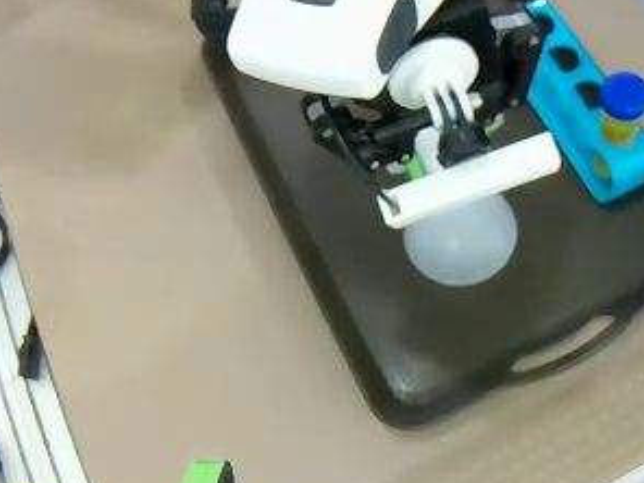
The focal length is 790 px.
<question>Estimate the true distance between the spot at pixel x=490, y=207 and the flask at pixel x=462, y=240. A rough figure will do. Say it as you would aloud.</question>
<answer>Thirty millimetres.</answer>
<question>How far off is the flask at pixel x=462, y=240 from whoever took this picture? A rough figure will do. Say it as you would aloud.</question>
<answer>Five hundred thirty-six millimetres.</answer>
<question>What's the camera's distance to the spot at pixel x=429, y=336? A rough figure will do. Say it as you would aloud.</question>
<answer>Five hundred seventy millimetres.</answer>
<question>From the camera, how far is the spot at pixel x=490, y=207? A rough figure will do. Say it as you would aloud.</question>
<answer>Five hundred twenty-seven millimetres.</answer>
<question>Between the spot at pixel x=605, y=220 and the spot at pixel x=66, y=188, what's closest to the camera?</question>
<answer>The spot at pixel x=605, y=220.</answer>
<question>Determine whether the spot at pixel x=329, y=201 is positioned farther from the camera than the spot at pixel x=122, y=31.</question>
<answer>No.</answer>
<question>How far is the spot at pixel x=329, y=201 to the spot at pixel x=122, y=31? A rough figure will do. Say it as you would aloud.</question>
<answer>Two hundred eighty-nine millimetres.</answer>
